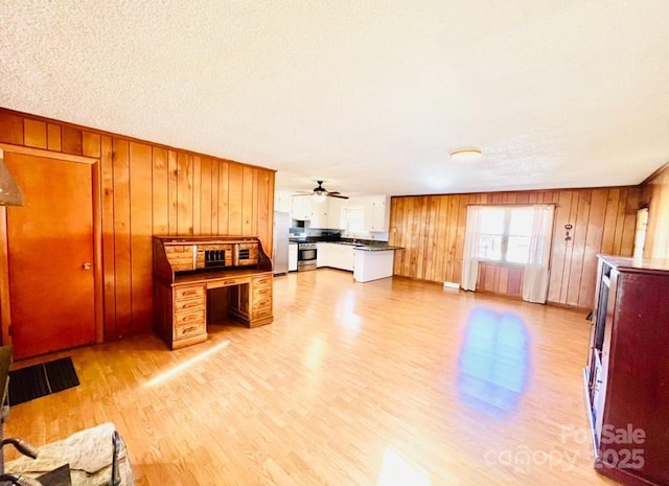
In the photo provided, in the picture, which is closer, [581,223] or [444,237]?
[581,223]

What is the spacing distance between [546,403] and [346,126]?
2.97 metres

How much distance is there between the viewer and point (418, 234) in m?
7.17

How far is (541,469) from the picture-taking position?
163cm

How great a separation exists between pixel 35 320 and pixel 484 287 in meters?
7.33

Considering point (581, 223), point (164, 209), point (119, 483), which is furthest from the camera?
point (581, 223)

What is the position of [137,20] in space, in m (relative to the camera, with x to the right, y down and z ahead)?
(-0.90, -1.02, 1.21)

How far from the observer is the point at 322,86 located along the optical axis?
172 cm

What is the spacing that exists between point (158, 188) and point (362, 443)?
345cm

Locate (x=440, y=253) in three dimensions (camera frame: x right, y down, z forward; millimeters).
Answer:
(2710, 267, 6762)

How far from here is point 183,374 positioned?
98.3 inches

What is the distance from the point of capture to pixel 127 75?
5.50ft

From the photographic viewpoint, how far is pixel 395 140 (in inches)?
108

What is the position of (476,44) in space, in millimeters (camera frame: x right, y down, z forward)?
(687, -964, 1284)

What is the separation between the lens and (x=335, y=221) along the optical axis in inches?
335

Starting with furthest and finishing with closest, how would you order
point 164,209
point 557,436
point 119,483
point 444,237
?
point 444,237 → point 164,209 → point 557,436 → point 119,483

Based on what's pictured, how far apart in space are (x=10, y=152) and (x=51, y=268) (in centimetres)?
112

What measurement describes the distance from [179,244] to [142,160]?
1063 millimetres

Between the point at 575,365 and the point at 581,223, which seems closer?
the point at 575,365

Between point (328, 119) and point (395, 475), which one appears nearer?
point (395, 475)

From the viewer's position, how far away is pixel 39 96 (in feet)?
6.64

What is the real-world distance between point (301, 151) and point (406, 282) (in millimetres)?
4788

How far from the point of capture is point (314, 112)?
2.13 m
